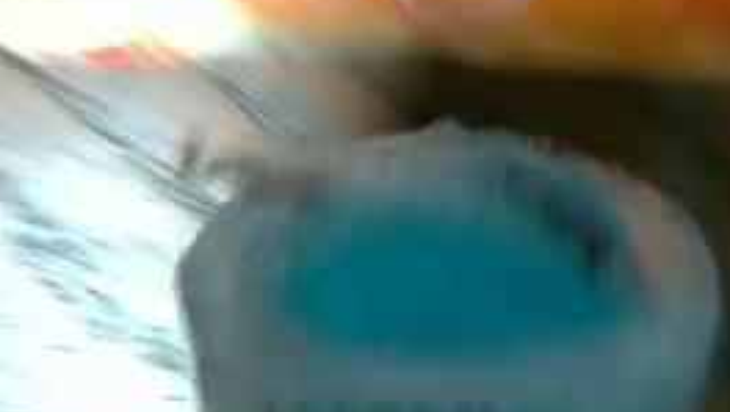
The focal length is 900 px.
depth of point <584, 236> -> About 74 millimeters
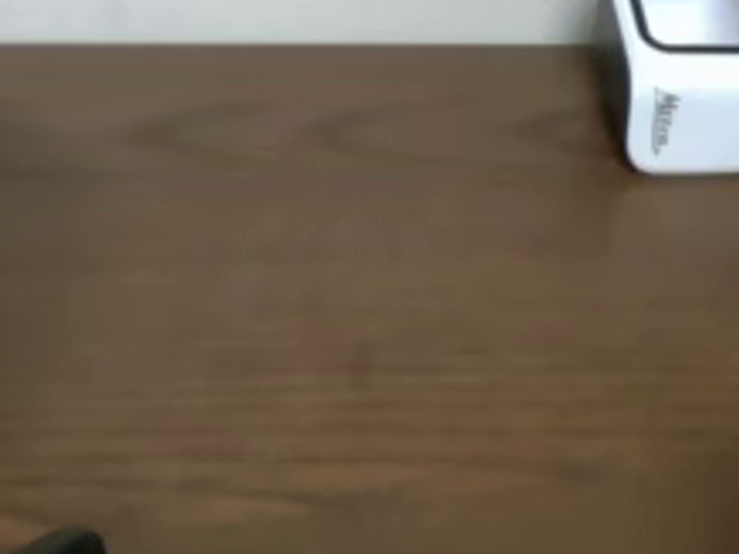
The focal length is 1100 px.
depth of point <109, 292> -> About 500 millimeters
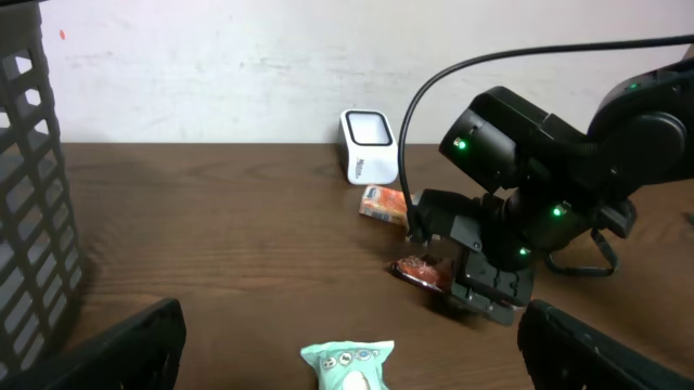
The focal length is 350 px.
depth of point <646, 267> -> About 523 millimeters
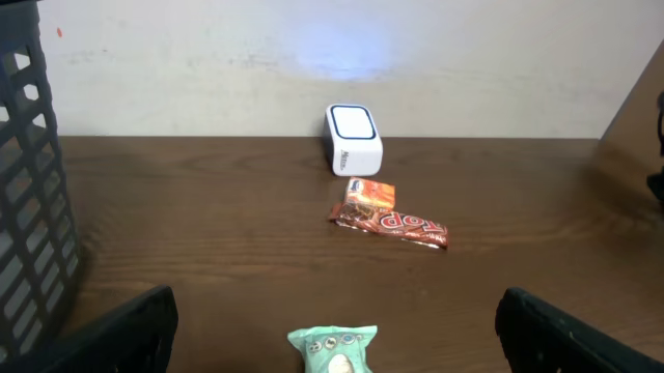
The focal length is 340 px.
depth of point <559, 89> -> About 792 millimeters
